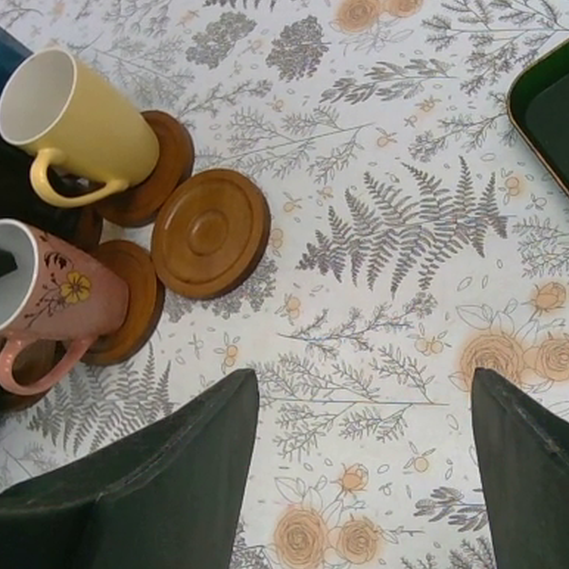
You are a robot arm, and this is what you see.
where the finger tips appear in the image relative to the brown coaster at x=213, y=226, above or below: below
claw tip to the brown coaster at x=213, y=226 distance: 35.4 centimetres
